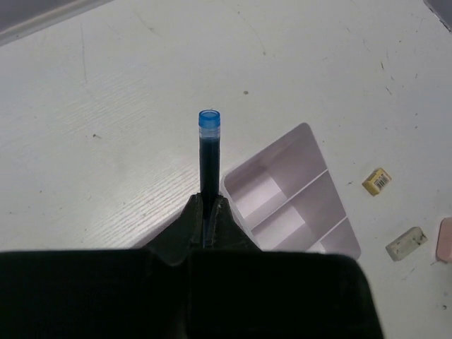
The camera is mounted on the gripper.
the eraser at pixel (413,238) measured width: 0.9 in
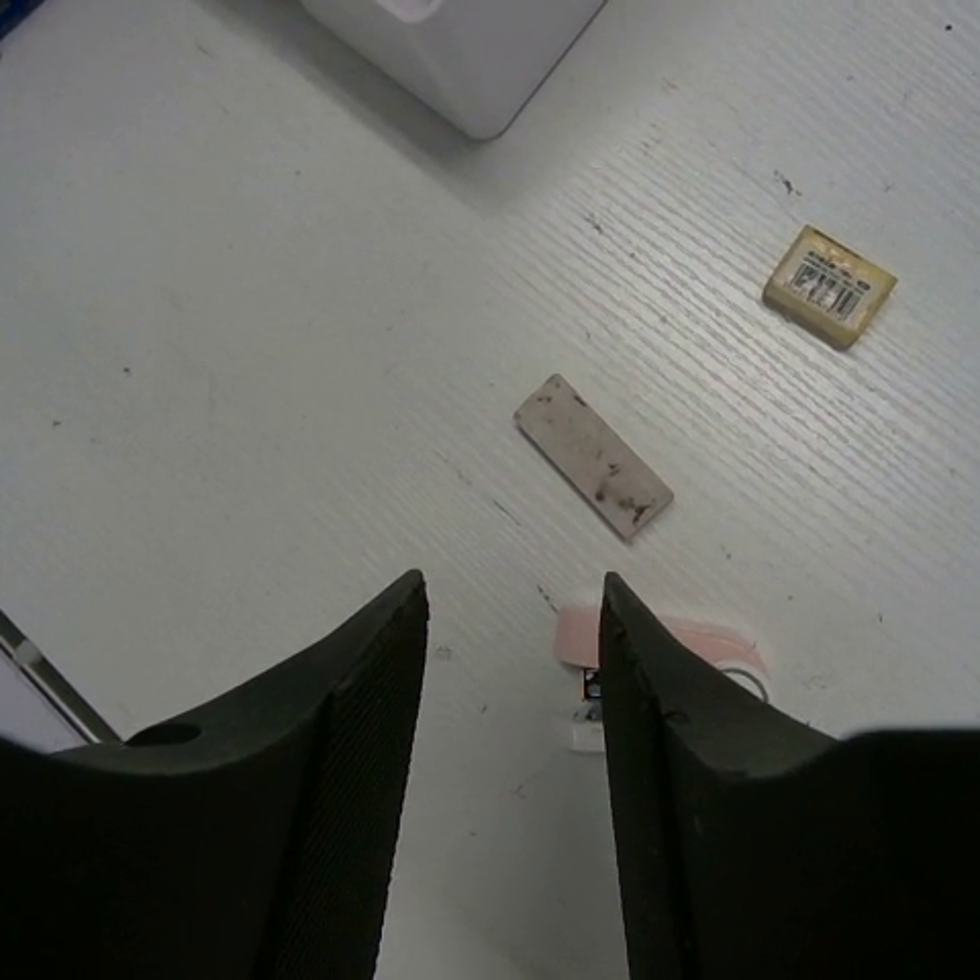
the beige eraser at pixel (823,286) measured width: 1.2 in
